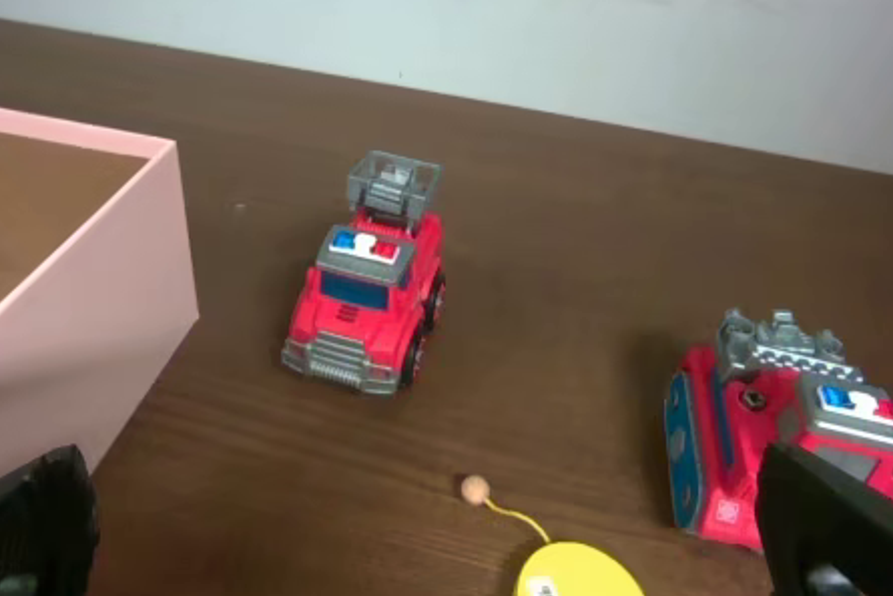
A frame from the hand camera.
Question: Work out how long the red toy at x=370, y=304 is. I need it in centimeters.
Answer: Roughly 11.4 centimeters.

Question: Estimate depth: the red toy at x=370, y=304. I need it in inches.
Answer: Roughly 11.5 inches.

